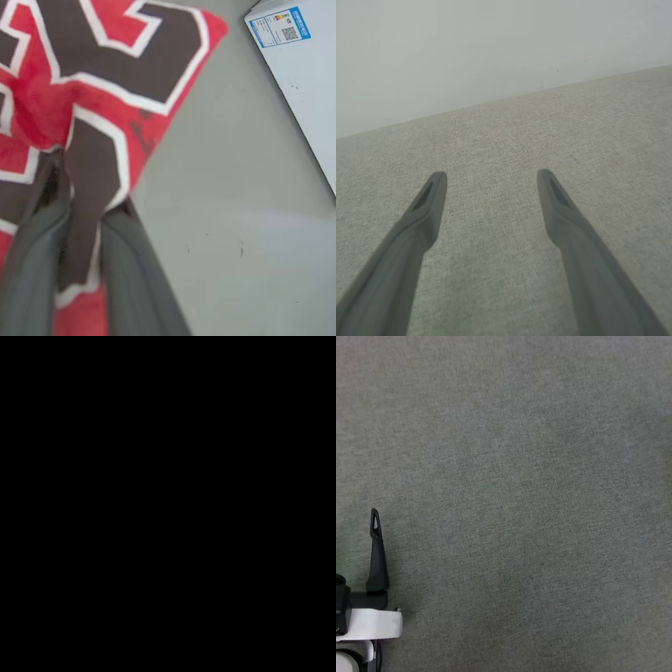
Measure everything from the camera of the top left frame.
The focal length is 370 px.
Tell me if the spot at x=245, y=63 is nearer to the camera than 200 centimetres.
Yes.
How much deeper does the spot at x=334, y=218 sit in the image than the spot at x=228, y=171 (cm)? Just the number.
20.7
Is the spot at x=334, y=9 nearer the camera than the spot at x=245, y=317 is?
Yes.
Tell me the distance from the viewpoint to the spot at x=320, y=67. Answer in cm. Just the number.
77.6
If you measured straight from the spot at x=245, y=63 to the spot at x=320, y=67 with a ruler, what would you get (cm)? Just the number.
13.8
